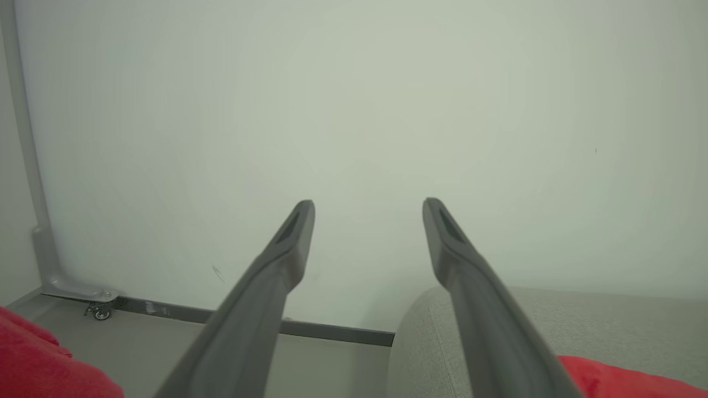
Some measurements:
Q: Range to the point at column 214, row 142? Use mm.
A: 657 mm
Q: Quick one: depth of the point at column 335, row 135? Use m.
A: 0.629 m
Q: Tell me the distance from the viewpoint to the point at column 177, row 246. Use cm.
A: 75.6 cm
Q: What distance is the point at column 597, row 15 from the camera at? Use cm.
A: 50.3 cm
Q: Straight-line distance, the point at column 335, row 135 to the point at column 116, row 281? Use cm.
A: 79.5 cm
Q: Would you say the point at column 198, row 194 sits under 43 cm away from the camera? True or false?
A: false
